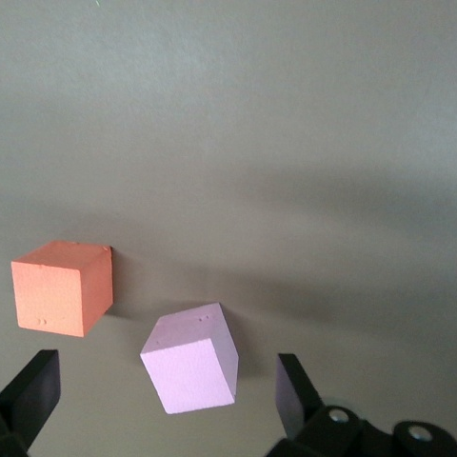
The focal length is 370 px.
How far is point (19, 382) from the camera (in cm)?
12.2
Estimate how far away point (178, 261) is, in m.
0.33
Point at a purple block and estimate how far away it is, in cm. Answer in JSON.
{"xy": [189, 352], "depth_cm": 28.3}
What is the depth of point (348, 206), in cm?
29.1
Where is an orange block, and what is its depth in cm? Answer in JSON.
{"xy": [62, 281], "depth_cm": 28.8}
